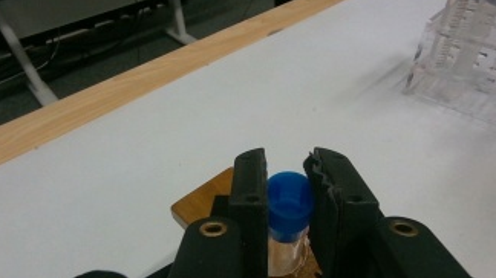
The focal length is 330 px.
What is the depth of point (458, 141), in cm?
28.9
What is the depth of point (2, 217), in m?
0.248
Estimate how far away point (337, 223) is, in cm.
7.3
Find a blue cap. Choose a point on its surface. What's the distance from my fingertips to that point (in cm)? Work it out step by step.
Where the fingertips would meet: pixel (285, 188), depth: about 11.4 cm
Blue cap: pixel (290, 188), depth: about 8.9 cm
Ahead = object depth - fingertip depth = 8.9 - 11.4 = -2.5 cm
Right of the fingertips: about -0.1 cm
Down from the fingertips: about -0.2 cm
Total distance = sqrt(ahead^2 + right^2 + down^2) = sqrt((-2.5)^2 + (-0.1)^2 + (-0.2)^2) = 2.5 cm
